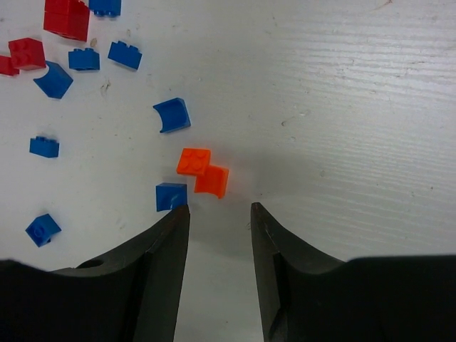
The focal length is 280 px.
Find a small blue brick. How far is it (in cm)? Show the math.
Pixel: (43, 227)
Edges: (32, 239), (53, 219)
Size in pixels = sqrt((53 - 32)^2 + (239 - 219)^2) = 29 px
Real size ≈ 1.9 cm
Depth = focal length * real size / size in pixels = 280 * 1.9 / 29 = 18.3 cm
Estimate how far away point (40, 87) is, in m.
0.172
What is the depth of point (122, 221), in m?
0.182
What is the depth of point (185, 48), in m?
0.155
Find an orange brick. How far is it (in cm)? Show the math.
Pixel: (194, 163)
Edges: (179, 160), (208, 163)
Size in pixels = sqrt((208 - 179)^2 + (163 - 160)^2) = 29 px
Real size ≈ 1.6 cm
Depth = focal length * real size / size in pixels = 280 * 1.6 / 29 = 15.4 cm
